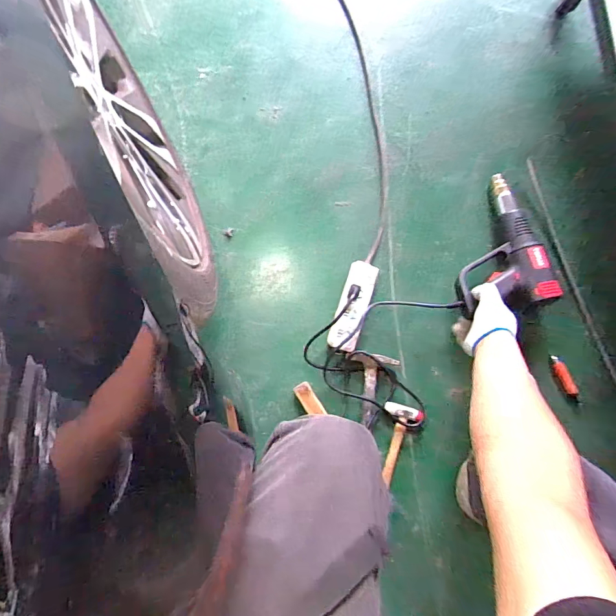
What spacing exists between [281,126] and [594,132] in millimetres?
594

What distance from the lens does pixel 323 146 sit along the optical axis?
2.685 feet

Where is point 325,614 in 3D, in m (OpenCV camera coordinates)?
(0.018, 0.323, 0.414)

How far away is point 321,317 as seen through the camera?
765 millimetres

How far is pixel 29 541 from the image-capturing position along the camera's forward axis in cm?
17.9

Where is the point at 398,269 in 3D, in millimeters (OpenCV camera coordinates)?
(181, -77, 788)

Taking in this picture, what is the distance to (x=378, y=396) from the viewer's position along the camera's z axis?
739mm

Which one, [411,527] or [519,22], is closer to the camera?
[411,527]

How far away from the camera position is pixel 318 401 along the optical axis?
742 mm

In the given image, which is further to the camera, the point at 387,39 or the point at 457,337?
the point at 387,39

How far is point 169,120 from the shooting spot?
2.728ft

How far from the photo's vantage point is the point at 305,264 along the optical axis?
79.1cm

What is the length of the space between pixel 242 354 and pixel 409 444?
36.4cm

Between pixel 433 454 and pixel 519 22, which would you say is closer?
pixel 433 454

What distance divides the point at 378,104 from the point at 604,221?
0.534 meters

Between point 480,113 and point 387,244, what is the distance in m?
0.354

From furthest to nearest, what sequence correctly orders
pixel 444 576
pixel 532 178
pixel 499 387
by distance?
1. pixel 532 178
2. pixel 444 576
3. pixel 499 387

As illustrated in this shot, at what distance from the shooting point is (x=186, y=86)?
844 mm

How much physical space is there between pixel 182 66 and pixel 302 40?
0.263 meters

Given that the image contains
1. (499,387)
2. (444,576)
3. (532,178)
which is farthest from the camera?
(532,178)

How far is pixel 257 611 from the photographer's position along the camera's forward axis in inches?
16.46

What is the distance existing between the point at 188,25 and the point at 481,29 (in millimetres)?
631

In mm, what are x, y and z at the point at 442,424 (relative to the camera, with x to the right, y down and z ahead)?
(249, 214, 726)
